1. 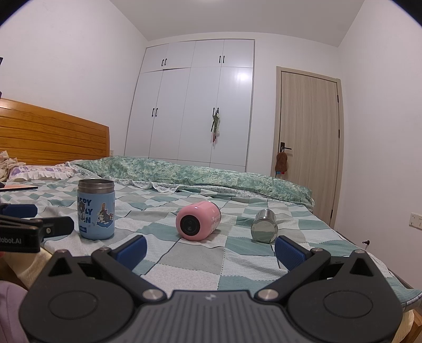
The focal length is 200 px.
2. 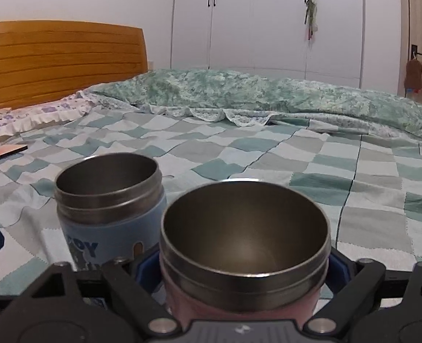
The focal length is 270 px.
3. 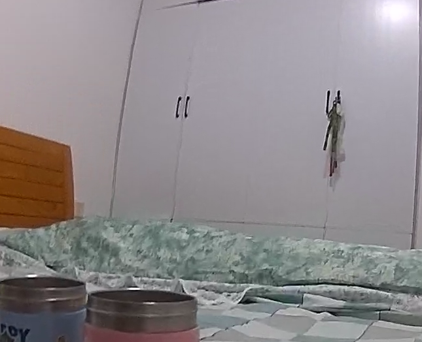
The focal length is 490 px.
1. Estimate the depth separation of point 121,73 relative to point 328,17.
Approximately 0.47 metres.
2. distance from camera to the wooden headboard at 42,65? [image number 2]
Approximately 1.30 metres.
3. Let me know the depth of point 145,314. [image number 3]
Approximately 0.30 metres.
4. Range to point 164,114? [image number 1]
Approximately 2.52 metres.
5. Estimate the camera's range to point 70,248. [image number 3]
Approximately 1.55 metres.
